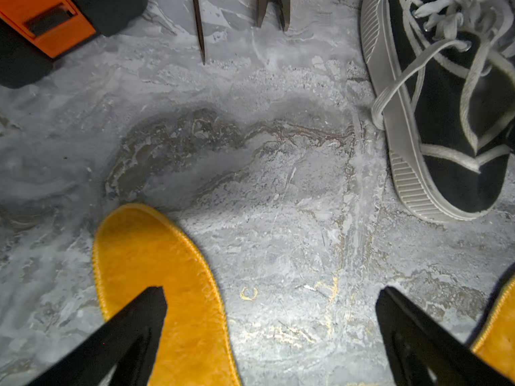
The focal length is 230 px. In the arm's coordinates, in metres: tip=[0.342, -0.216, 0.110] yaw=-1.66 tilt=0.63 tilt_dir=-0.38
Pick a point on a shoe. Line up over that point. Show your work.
Shoe: pixel (450, 88)
Spot straight below the gripper: (248, 254)
Gap right in the image ≈ 0.154 m
Gap up in the image ≈ 0.122 m
Image right, in the arm's axes = (cos(yaw), sin(yaw)) = (cos(-1.66), sin(-1.66)) = (-0.089, -0.996)
Image up, in the arm's axes = (-sin(yaw), cos(yaw)) = (0.996, -0.089)
Move = gap right * image right + gap up * image up = 0.154 * (-0.089, -0.996) + 0.122 * (0.996, -0.089) = (0.108, -0.164) m
New position = tip + move = (0.342, -0.216) + (0.108, -0.164) = (0.450, -0.380) m
Length of the move = sqrt(0.108^2 + (-0.164)^2) = 0.196 m
Already lined up (within 0.02 m)? 0.196 >= 0.02, so no
